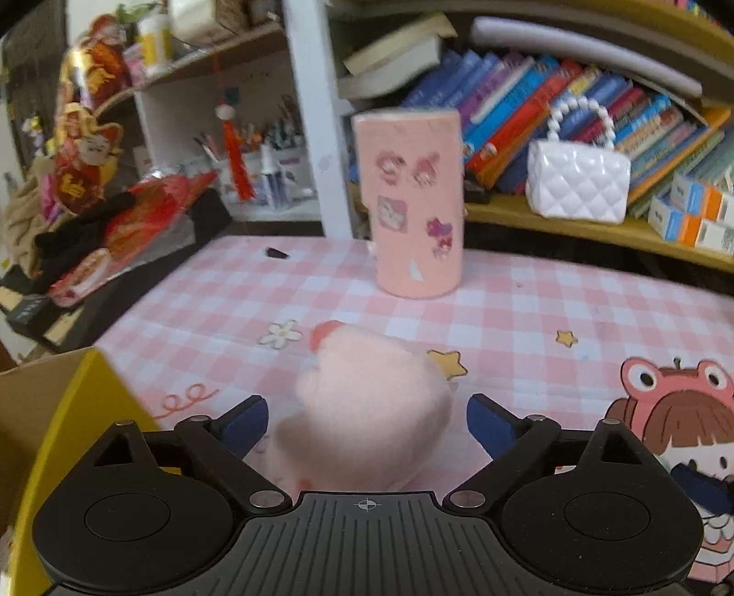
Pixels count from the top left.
Input: camera to the white quilted bag seen at (578, 184) distance pls
[A] 0.301 meters
[B] 0.551 meters
[C] 0.164 meters
Output: [A]
Input: Let me know the depth of the table seen at (528, 312).
[A] 1.176 meters
[B] 2.407 meters
[C] 0.575 meters
[D] 0.281 meters
Output: [D]
Input: Can you tell if the pink cup seen at (415, 202) is more than 0.4 meters away from the camera?
[A] No
[B] Yes
Output: [A]
Input: Checking: how far is the table seen at (528, 312) from the yellow box seen at (87, 413)?
[A] 0.315 meters
[B] 0.197 meters
Output: [A]
Input: What's the depth to the pale pink plush seen at (367, 408)?
[A] 1.115 meters
[B] 0.284 meters
[C] 0.144 meters
[D] 0.563 meters
Output: [C]
